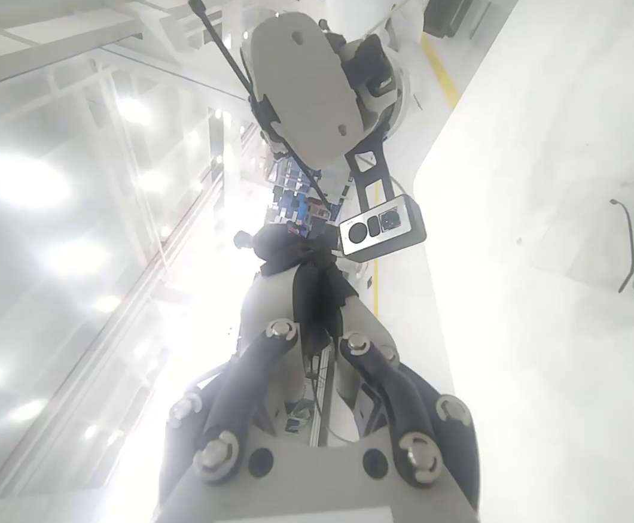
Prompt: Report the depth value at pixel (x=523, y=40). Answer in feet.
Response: Roughly 1.6 feet.

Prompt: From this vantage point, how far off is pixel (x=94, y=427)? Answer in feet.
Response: Close to 15.6 feet.

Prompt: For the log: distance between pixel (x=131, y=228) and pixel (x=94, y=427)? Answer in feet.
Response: My estimate is 12.0 feet.

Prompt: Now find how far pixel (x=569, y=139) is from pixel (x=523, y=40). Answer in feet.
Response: About 1.0 feet.

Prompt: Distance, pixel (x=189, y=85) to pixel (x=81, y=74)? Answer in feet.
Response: Around 5.3 feet.

